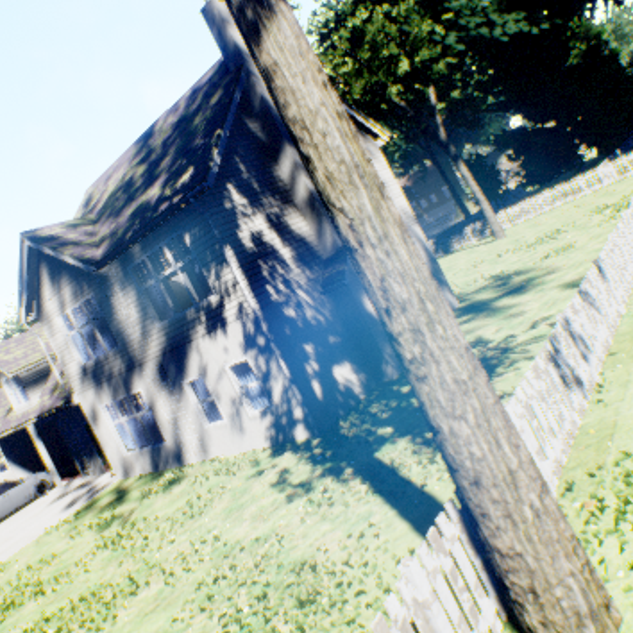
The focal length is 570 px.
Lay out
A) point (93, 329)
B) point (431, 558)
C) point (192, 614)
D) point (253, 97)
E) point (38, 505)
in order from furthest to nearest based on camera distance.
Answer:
point (38, 505), point (93, 329), point (253, 97), point (192, 614), point (431, 558)

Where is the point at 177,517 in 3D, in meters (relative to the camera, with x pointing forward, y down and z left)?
(13.48, 4.77, 3.37)

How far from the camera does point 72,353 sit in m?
19.6

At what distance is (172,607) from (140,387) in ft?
32.1

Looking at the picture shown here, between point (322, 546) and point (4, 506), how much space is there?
2006 centimetres

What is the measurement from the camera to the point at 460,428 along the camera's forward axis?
17.0 feet

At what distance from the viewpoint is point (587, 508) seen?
7.25 meters

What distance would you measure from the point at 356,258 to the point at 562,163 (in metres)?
52.0

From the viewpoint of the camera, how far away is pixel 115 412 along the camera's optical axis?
65.2 ft

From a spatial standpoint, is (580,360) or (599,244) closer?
(580,360)

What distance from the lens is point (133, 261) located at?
53.3ft

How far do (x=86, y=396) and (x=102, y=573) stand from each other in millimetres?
9115

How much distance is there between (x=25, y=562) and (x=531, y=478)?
15.7m

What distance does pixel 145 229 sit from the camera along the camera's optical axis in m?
14.9

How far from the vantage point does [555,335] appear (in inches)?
381

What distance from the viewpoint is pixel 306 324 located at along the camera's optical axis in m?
15.5

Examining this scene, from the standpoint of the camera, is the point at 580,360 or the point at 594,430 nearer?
the point at 594,430

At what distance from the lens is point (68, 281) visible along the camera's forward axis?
1831cm

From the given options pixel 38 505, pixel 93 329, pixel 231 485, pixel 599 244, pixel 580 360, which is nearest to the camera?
pixel 580 360

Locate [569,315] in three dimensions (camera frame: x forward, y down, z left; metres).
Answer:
(10.52, -0.04, -4.22)

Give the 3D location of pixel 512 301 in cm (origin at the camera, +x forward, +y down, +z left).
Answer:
(1927, -53, -604)

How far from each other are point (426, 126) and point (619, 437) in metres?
31.3

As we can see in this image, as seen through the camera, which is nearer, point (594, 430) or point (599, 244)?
point (594, 430)
